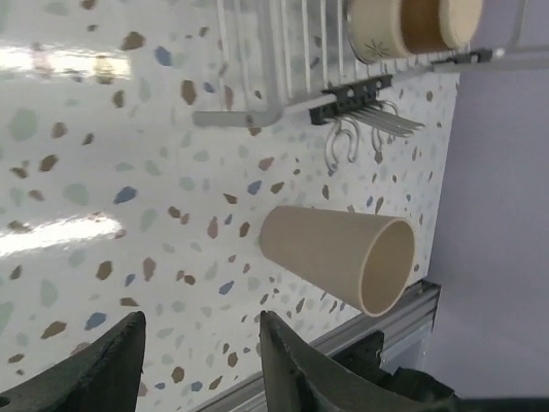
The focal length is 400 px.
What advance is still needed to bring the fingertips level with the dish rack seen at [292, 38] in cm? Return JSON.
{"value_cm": 31}
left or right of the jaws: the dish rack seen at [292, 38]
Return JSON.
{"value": "right"}
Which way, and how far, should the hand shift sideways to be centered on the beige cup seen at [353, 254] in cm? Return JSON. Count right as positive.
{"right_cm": 11}
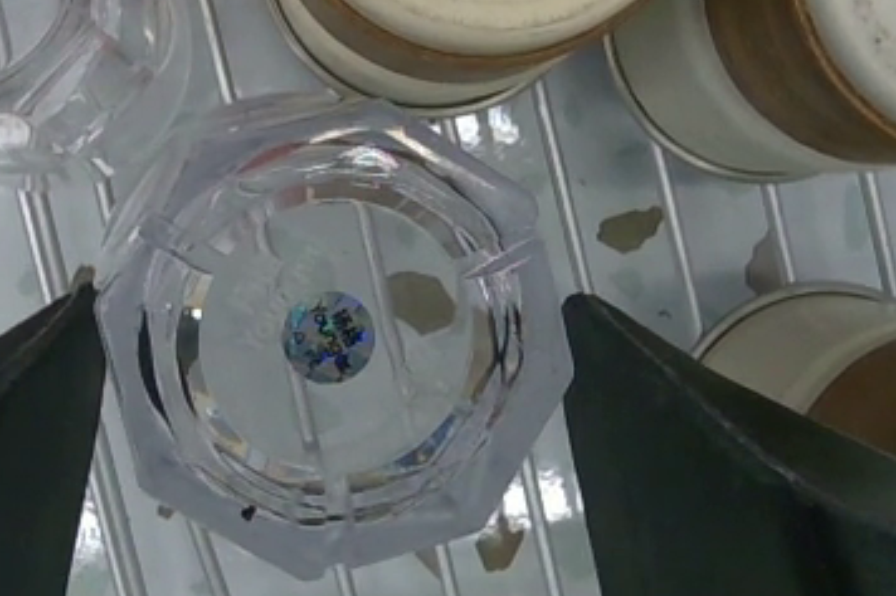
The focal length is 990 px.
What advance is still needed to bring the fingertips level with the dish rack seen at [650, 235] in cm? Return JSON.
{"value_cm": 8}
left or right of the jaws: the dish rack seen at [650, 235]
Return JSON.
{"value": "right"}
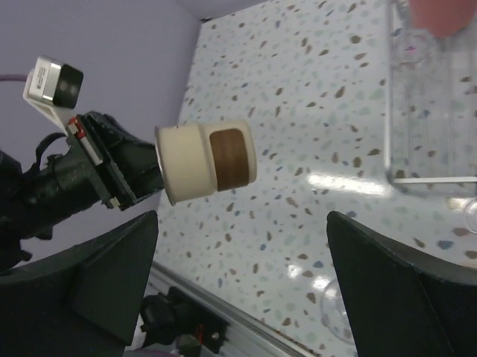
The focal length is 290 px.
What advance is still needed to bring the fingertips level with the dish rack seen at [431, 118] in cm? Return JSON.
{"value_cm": 27}
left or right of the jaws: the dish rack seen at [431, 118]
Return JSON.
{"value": "right"}
